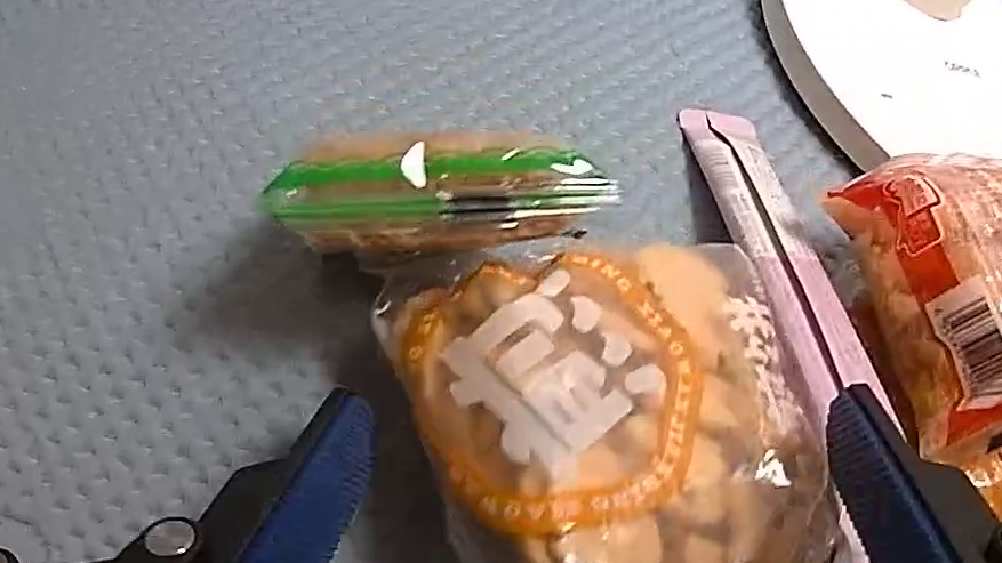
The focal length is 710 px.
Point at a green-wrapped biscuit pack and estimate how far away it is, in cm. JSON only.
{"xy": [438, 193], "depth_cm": 10.6}
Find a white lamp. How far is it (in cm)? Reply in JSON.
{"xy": [940, 56], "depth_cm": 23.1}
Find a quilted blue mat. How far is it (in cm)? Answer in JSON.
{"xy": [83, 33], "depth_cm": 14.7}
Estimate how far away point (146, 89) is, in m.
0.147
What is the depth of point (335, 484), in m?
0.093
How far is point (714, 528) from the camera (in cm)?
10.0
